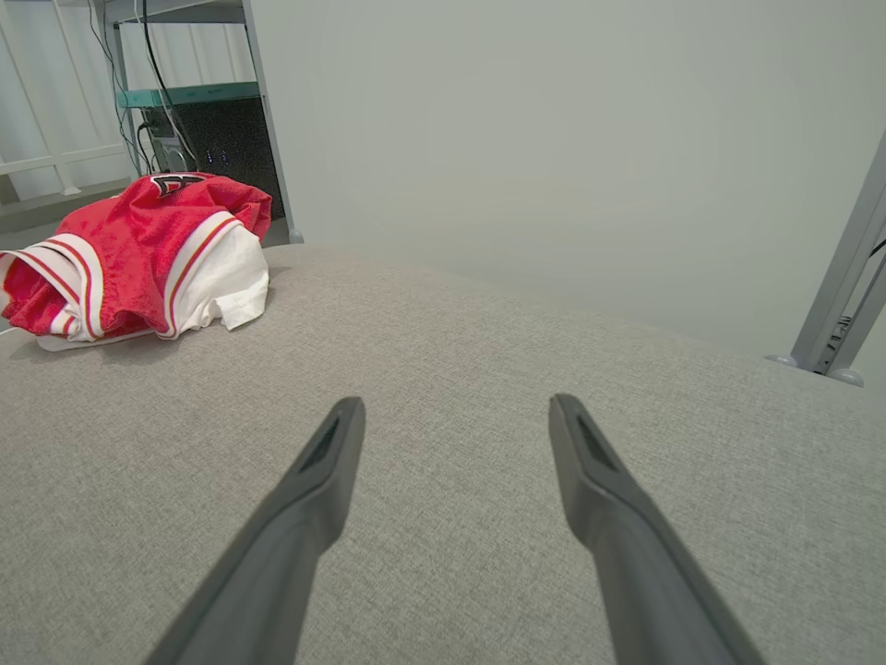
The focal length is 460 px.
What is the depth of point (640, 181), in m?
0.548
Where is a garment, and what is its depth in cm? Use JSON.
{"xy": [128, 259], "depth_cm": 31.6}
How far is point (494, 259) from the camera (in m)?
0.720
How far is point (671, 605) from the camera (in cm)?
6.1
